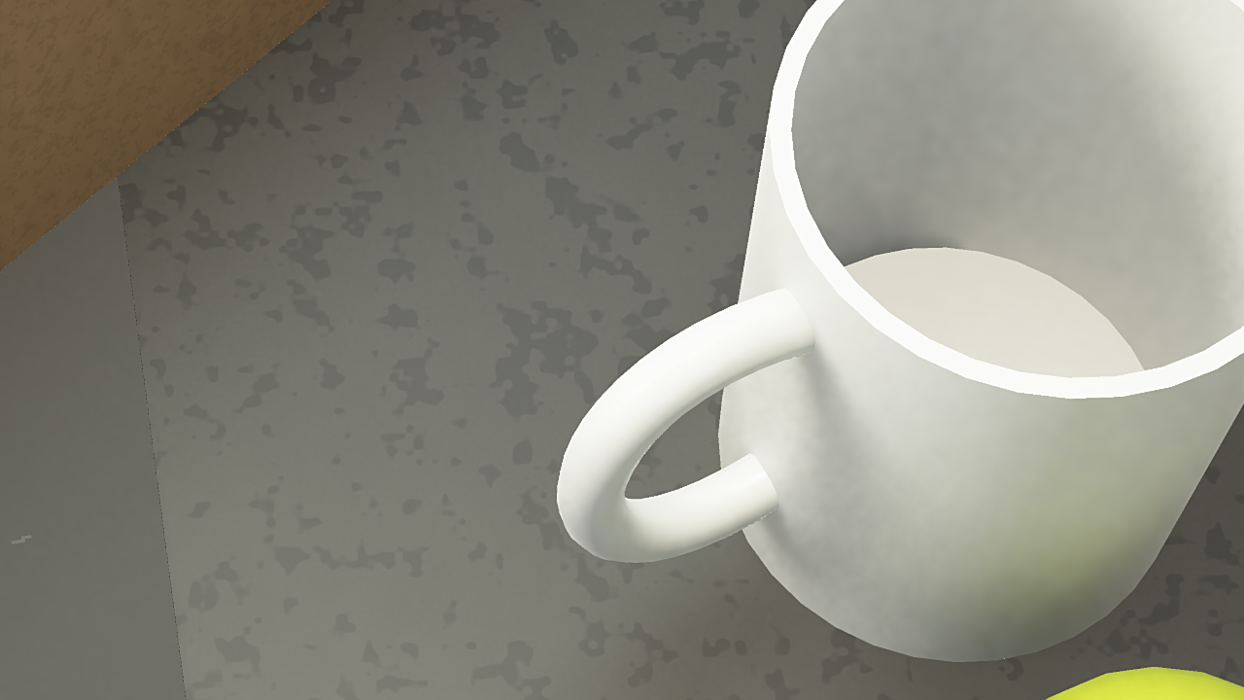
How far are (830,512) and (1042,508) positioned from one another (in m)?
0.04

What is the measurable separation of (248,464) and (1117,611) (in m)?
0.15

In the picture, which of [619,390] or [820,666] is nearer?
[619,390]

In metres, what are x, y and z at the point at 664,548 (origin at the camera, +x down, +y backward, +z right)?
(0.031, -0.405, 0.007)

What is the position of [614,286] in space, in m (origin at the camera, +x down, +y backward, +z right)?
(-0.011, -0.459, -0.001)

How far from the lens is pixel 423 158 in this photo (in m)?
0.47

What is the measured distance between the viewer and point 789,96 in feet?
1.19

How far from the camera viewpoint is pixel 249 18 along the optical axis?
0.46 meters

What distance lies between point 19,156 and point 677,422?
4.70 inches

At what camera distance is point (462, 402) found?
0.45 metres

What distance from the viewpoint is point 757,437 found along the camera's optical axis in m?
0.41

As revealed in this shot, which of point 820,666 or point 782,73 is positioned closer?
point 782,73

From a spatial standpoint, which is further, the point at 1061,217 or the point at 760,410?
the point at 1061,217

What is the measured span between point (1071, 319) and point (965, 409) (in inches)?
4.33

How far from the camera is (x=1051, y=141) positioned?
42.5 cm

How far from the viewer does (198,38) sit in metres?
0.46

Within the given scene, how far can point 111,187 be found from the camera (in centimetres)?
46.3

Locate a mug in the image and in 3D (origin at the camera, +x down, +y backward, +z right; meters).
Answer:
[997,252], at (-0.017, -0.459, 0.066)
